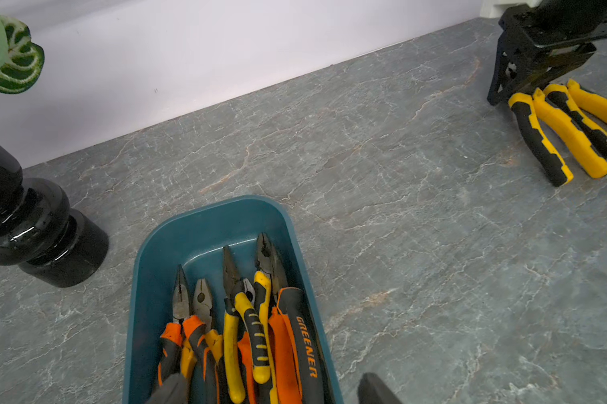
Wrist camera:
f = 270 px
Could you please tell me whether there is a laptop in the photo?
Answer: No, there isn't.
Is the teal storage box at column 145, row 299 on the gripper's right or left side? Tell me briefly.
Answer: Left, judging by the image.
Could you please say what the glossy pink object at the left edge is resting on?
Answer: It's black, not pink, and rests on the grey surface.
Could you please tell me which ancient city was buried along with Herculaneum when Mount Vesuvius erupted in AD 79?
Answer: Pompeii was buried by the eruption.
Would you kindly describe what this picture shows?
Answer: Several pliers with brightly coloured handles lie in a teal container on a grey veined surface, with more yellow-and-black handles at the upper right and a glossy black object at the left.
